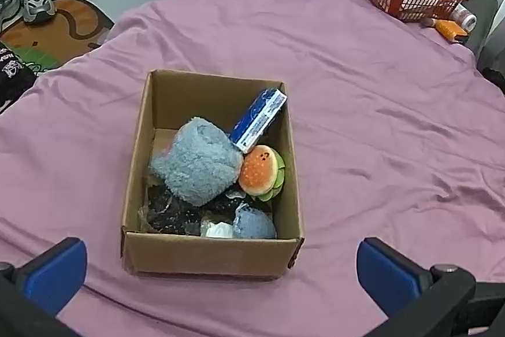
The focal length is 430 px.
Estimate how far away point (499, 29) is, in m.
0.75
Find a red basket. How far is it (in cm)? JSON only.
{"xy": [405, 5], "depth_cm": 75.7}
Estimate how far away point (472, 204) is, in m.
0.50
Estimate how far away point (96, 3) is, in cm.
142.2
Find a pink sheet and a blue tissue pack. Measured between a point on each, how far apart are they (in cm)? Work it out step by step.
Pink sheet: at (415, 154), depth ≈ 54.6 cm
Blue tissue pack: at (257, 117), depth ≈ 44.0 cm
Offset in the image plane ≈ 23.0 cm
Depth offset = 54.6 - 44.0 = 10.6 cm
Total distance = sqrt(offset in the image plane^2 + depth offset^2) = sqrt(23.0^2 + 10.6^2) = 25.3 cm
